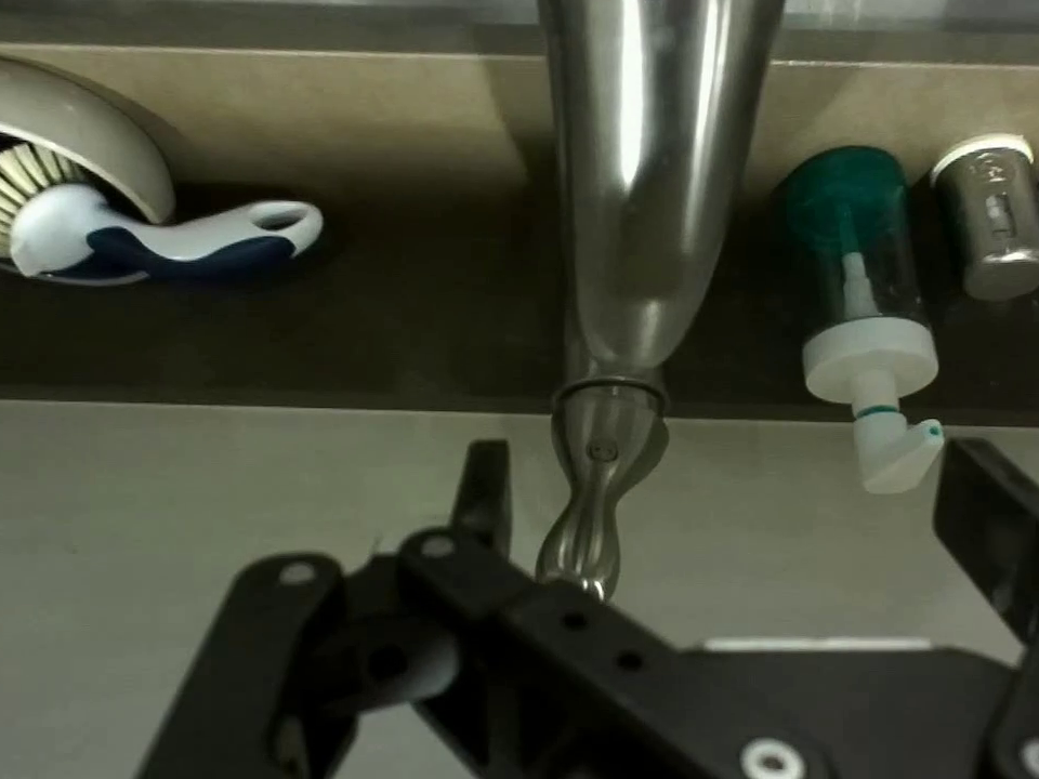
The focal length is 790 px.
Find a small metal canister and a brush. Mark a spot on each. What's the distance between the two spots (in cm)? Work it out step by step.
Small metal canister: at (993, 215), depth: about 36.9 cm
Brush: at (162, 238), depth: about 39.0 cm
Gap in the image plane: about 39.7 cm
Depth gap = 39.0 - 36.9 = 2.1 cm
Total distance = sqrt(gap in the image plane^2 + depth gap^2) = sqrt(39.7^2 + 2.1^2) = 39.8 cm
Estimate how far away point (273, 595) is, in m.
0.103
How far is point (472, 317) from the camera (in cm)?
45.0
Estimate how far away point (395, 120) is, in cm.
38.9
